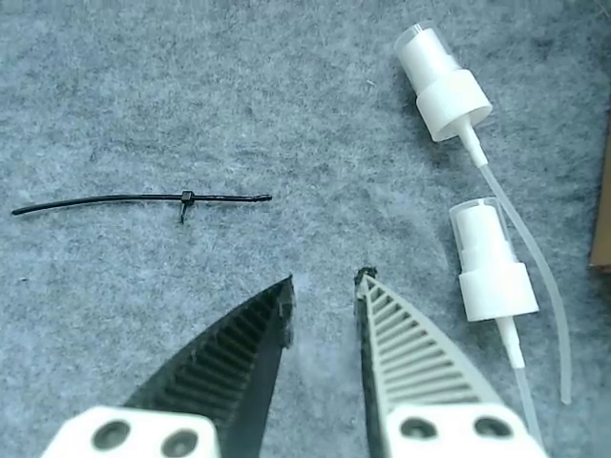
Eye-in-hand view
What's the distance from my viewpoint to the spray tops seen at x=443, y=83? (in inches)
6.0 in
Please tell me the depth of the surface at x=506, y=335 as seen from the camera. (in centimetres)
14.4 cm
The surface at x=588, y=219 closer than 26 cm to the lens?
Yes
